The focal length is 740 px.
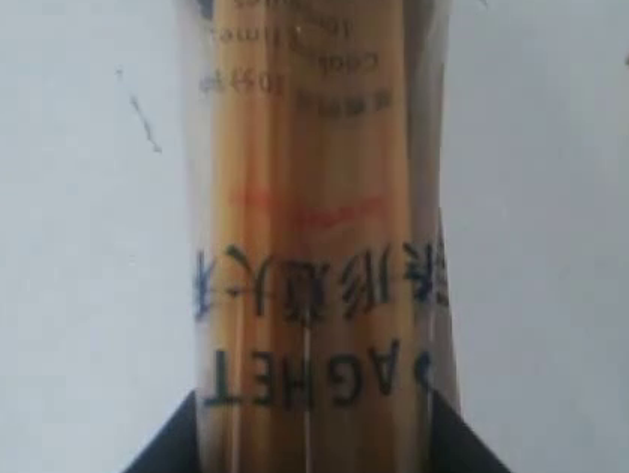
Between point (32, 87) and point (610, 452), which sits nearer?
point (610, 452)

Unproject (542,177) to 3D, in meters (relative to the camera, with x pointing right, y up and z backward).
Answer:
(0.090, 0.023, -0.293)

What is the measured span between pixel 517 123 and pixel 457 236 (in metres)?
0.05

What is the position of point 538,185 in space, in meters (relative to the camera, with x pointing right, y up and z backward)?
(0.088, 0.020, -0.292)

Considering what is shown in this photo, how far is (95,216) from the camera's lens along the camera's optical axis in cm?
30.3

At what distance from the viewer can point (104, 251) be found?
0.30m

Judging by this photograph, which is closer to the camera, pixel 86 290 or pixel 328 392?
pixel 328 392

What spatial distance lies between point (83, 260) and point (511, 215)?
0.17 metres

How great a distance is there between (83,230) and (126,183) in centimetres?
2.6

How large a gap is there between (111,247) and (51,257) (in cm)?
2.5

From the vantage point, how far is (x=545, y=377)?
27.1 centimetres

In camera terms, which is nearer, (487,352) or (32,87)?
(487,352)

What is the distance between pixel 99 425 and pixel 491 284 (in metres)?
0.16

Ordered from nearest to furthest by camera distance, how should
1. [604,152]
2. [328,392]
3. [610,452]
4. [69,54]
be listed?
[328,392]
[610,452]
[604,152]
[69,54]

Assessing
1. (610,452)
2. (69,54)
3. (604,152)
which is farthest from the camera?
(69,54)

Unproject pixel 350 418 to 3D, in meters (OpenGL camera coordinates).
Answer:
(0.004, -0.022, -0.088)

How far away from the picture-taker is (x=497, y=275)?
28.3 cm

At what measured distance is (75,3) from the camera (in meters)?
0.33

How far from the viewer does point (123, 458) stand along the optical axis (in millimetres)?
275

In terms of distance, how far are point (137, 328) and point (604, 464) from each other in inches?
7.04

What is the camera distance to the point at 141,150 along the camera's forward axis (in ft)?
1.02

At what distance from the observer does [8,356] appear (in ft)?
0.95

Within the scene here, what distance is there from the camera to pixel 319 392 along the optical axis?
89 mm
